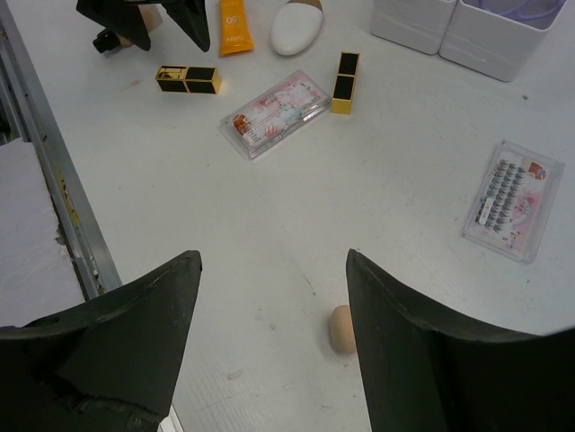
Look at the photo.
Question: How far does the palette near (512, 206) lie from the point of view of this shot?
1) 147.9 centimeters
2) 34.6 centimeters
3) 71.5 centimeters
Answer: 2

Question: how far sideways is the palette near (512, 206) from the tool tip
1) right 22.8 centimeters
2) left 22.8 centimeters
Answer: 1

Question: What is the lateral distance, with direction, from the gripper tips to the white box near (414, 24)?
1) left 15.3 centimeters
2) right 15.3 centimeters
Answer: 2

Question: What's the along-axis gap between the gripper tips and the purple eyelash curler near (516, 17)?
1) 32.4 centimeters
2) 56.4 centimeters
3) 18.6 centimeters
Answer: 1

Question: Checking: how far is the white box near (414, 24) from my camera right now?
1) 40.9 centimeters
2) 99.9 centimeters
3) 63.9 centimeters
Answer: 1

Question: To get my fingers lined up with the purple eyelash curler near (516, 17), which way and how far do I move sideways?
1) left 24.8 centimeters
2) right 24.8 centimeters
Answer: 2

